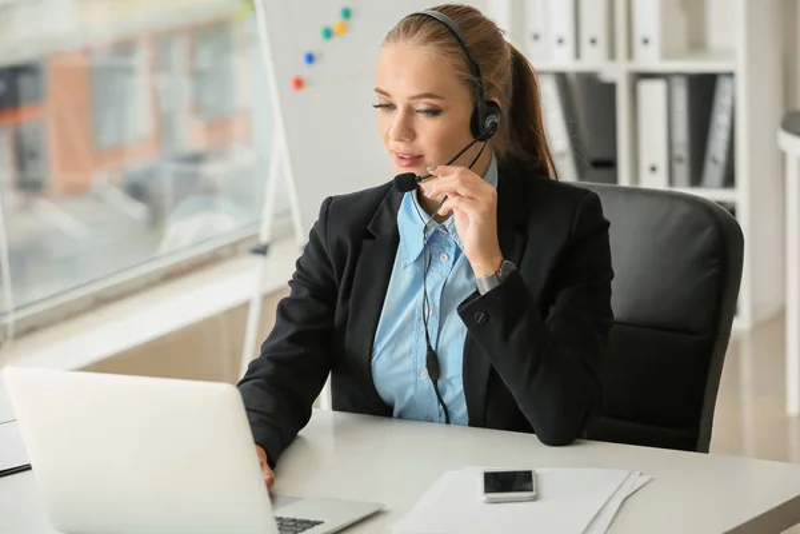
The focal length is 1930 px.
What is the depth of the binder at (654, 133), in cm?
606.0
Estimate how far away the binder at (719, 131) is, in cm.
598.5
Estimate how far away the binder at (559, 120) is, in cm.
609.7
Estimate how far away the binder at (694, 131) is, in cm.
603.8
